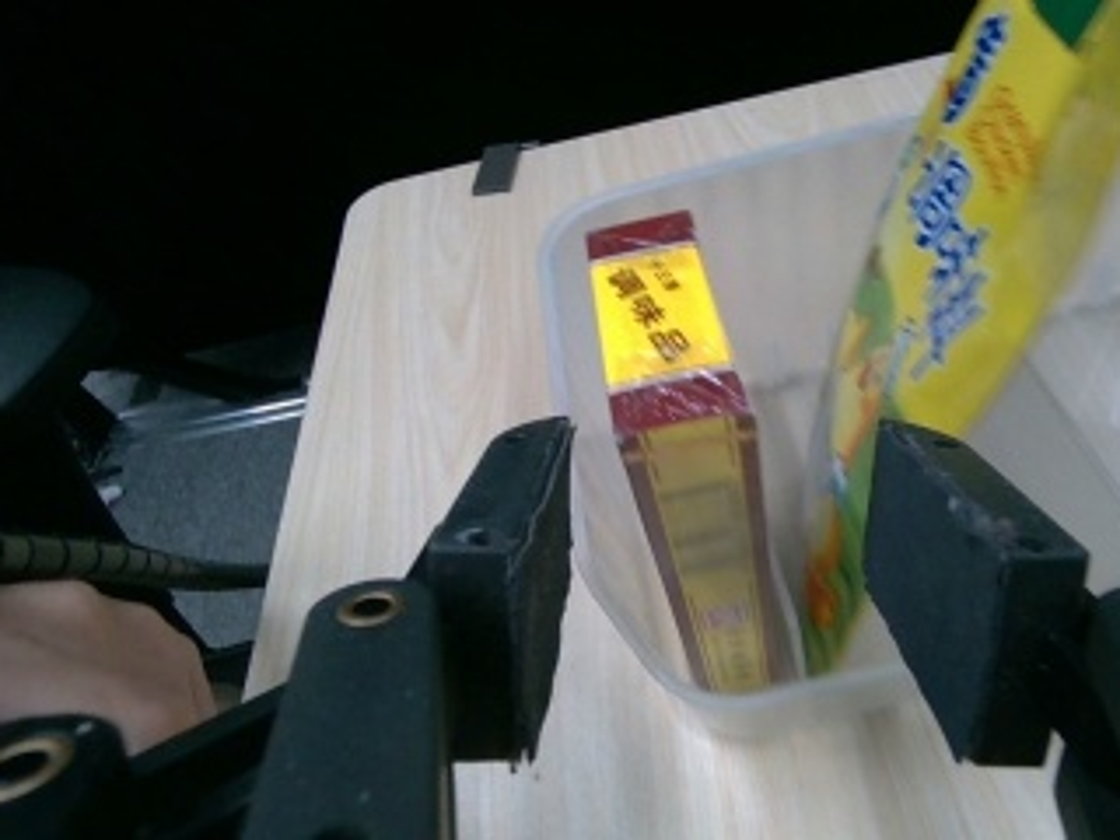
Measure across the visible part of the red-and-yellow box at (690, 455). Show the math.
Real size ≈ 2.3 cm
Edge pixels: (626, 477), (756, 434)
Apparent size = sqrt((756 - 626)^2 + (477 - 434)^2) = 137 px
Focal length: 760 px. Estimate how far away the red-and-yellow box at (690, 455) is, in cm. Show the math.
Distance = focal length * real size / apparent size = 760 * 2.3 / 137 = 12.8 cm
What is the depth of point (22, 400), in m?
0.293
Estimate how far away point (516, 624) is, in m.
0.072
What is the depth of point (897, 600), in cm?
9.3
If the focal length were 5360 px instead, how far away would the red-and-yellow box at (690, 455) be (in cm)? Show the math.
Distance = focal length * real size / apparent size = 5360 * 2.3 / 137 = 90.0 cm
